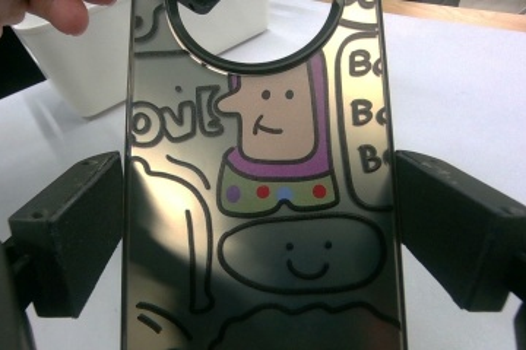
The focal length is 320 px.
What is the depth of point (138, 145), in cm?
8.9
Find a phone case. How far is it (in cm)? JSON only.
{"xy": [262, 264], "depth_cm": 8.6}
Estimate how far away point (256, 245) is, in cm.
8.6
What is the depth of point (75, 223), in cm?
6.9
